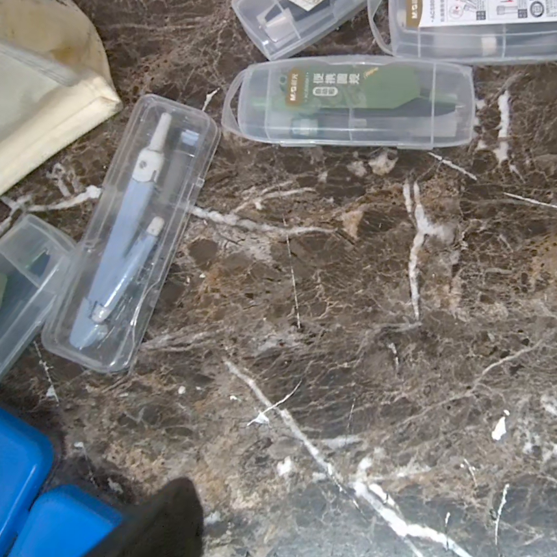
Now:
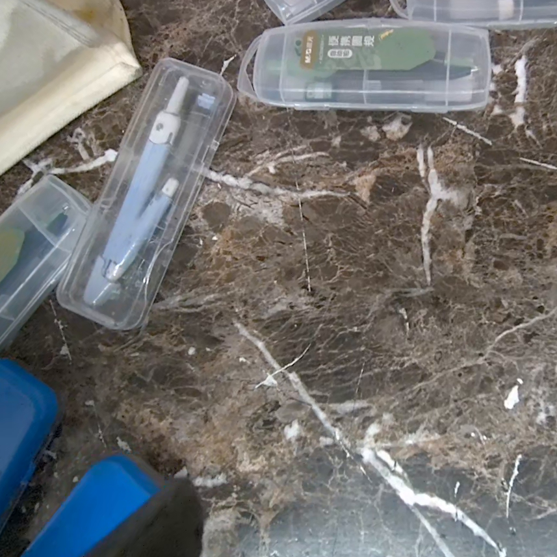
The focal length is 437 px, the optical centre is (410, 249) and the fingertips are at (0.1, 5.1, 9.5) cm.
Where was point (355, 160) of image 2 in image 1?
[342, 196]
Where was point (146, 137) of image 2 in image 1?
[129, 175]
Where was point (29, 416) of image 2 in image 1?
[25, 467]
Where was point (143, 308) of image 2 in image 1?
[131, 349]
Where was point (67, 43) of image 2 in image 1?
[44, 84]
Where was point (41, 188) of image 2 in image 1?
[21, 228]
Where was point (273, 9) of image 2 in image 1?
[256, 42]
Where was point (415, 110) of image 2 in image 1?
[401, 147]
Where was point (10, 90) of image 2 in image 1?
out of view
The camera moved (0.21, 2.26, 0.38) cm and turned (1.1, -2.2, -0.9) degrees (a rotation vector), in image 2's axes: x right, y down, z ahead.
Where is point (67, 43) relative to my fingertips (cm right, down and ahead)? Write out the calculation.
In image 1: (44, 84)
Lens distortion: small
With the camera's turn undone = (44, 84) rotated by (-1.1, 2.2, 0.9) degrees = (77, 93)
Disparity in y = 93 - 43 = 50 px
Pixels from centre = 93 - 249 = -156 px
Depth = (focal length · move down - pixels from centre · move ahead) / disparity = (437 · 2.26 - (-156) · 0.38) / 50 = (987.62 - (-59.28)) / 50 = 1046.9 / 50 = 20.9 cm
Right of the camera ≈ -16.5 cm
Down from the camera ≈ -9.2 cm
From the fingertips = (right, down, depth) - fingertips = (-16.5, -9.2, 20.9) - (0.1, 5.1, 9.5) = (-16.6, -14.3, 11.4) cm
Would closing now pinch that exact spot? no
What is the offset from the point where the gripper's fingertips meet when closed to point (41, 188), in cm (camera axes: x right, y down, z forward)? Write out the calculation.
In image 1: (21, 228)
Lens distortion: small
With the camera's turn undone = (21, 228) rotated by (-1.1, 2.2, 0.9) degrees = (51, 231)
Disparity in y = 231 - 188 = 43 px
Pixels from centre = 231 - 249 = -18 px
Depth = (focal length · move down - pixels from centre · move ahead) / disparity = (437 · 2.26 - (-18) · 0.38) / 43 = (987.62 - (-6.84)) / 43 = 994.46 / 43 = 23.1 cm
Right of the camera ≈ -19.6 cm
Down from the camera ≈ -3.0 cm
From the fingertips = (right, down, depth) - fingertips = (-19.6, -3.0, 23.1) - (0.1, 5.1, 9.5) = (-19.7, -8.1, 13.6) cm
Would closing now pinch that exact spot? no
